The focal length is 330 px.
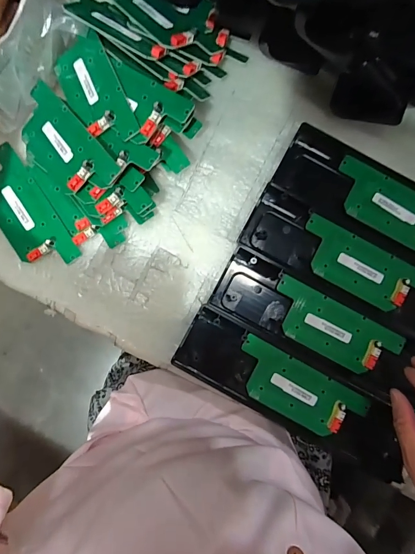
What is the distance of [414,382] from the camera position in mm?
275

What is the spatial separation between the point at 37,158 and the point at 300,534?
14.73 inches

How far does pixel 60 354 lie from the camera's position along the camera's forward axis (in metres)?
1.132

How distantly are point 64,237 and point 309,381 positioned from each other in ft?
0.935

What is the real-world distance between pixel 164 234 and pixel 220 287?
0.263ft

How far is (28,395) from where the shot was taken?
1.152 metres

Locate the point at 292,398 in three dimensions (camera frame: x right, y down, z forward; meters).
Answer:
(0.084, 0.120, 0.332)

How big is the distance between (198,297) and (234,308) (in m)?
0.038

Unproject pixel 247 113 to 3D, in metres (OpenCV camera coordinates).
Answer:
(0.043, -0.173, 0.354)

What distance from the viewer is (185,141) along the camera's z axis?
348mm

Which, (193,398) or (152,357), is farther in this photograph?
(193,398)

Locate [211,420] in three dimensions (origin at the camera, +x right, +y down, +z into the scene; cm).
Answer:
(0.5, 16.5, 38.5)

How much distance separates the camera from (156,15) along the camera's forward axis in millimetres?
323

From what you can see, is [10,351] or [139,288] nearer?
[139,288]

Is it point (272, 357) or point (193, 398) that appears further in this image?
point (193, 398)

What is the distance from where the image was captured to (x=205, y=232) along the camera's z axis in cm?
34.8

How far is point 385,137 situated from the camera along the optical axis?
1.173ft

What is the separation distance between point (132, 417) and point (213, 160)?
317mm

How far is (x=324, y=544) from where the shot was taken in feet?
0.709

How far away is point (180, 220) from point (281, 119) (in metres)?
0.152

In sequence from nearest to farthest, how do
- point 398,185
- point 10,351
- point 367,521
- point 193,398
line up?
1. point 398,185
2. point 193,398
3. point 367,521
4. point 10,351

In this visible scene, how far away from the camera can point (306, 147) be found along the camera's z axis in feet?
1.141

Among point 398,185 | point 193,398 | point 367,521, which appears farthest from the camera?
point 367,521
